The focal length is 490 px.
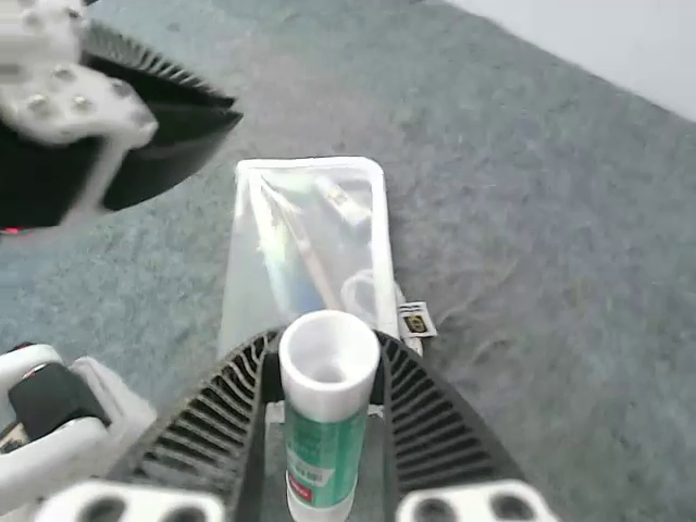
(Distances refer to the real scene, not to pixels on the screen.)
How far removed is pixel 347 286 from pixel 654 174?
31.2 cm

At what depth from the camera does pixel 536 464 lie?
1.077ft

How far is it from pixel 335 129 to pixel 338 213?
0.352 ft

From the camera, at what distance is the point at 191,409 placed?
95mm

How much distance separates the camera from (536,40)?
1.784ft

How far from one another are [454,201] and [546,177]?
3.67 inches

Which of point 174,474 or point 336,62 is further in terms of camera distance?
point 336,62

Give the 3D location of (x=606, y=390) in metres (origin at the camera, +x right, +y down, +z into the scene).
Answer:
(0.182, 0.095, 0.361)

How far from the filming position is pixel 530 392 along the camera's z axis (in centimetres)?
35.8

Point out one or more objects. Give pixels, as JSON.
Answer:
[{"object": "clear pouch", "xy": [310, 227]}, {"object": "glue stick", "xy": [323, 436]}]

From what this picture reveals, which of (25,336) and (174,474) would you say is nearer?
(174,474)

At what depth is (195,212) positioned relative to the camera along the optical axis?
45.2 cm

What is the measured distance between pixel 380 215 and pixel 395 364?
1.059 ft

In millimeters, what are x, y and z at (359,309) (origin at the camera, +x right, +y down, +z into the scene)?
(1, 38, 385)

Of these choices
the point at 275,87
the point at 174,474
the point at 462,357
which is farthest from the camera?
the point at 275,87

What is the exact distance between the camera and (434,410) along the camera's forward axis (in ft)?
0.332

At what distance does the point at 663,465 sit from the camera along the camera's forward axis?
332 millimetres

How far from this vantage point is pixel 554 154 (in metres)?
0.477
